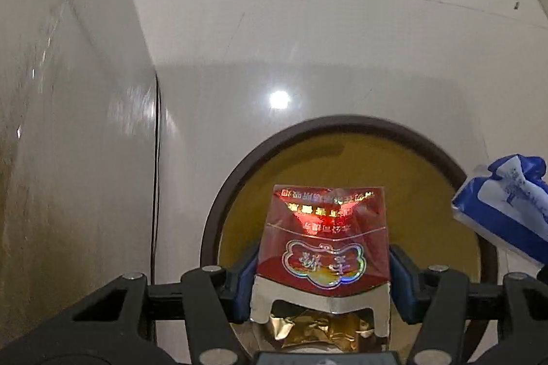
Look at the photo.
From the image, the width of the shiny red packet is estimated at 0.045 m.
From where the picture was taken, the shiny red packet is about 0.126 m away.
